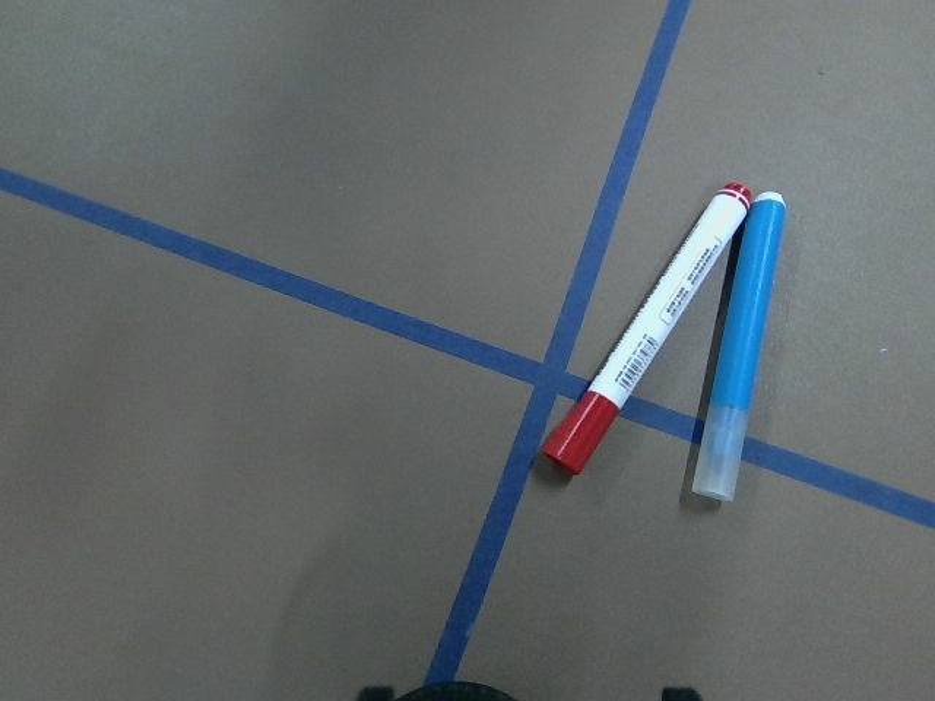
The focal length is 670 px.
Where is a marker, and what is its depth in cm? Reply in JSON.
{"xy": [570, 446], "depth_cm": 25.9}
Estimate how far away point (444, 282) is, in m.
0.293
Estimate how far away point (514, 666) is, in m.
0.248
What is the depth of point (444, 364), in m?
0.282
